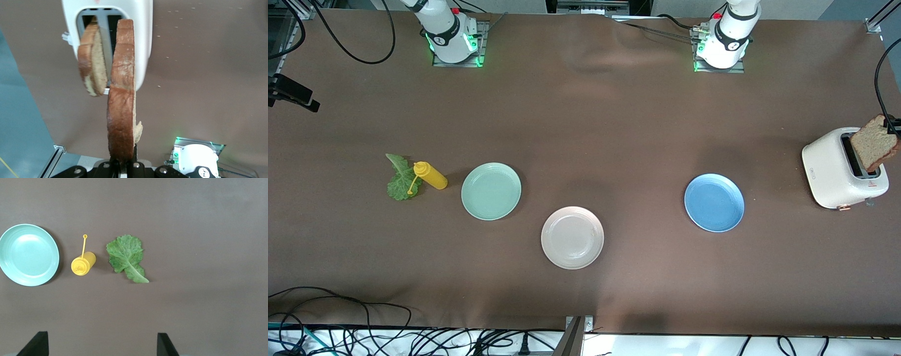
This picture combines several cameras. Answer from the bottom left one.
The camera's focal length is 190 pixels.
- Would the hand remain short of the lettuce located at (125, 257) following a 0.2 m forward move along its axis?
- yes
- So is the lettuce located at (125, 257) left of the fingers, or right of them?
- The lettuce located at (125, 257) is positioned to the gripper's right.
